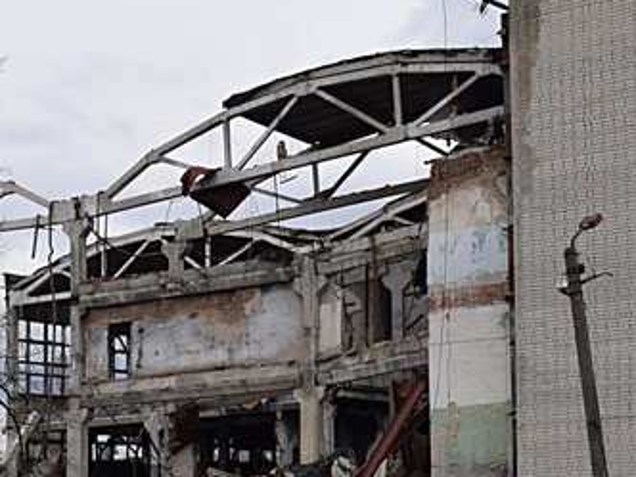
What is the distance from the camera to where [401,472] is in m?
34.5

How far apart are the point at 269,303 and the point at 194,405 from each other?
11.9ft

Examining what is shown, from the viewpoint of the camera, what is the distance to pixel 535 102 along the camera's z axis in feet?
103

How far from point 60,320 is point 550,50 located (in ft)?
66.7

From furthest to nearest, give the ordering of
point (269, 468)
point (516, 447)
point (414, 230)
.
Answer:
point (269, 468), point (414, 230), point (516, 447)

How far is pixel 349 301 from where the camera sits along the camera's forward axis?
39.5 m

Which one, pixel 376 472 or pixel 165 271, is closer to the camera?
pixel 376 472

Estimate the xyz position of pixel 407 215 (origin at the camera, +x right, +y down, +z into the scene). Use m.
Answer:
(2.35, -0.61, 40.81)

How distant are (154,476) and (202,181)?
336 inches

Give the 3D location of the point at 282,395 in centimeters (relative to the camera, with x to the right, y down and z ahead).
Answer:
(-93, 408, 3975)

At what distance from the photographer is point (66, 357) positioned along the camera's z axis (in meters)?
45.1

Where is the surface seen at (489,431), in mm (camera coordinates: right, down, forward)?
(3520, 3986, 31806)

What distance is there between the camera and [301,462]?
38351 mm

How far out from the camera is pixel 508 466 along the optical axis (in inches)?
1242

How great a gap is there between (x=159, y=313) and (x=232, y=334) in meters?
2.65

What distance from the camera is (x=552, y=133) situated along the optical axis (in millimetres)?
31272

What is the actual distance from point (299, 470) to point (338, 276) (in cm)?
528

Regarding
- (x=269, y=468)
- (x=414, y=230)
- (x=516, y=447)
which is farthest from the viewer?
(x=269, y=468)

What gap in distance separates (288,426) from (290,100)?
898cm

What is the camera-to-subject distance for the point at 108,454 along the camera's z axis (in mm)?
45704

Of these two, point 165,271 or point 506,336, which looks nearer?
point 506,336

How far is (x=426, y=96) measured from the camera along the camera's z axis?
1492 inches

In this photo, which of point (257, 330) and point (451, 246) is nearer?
point (451, 246)
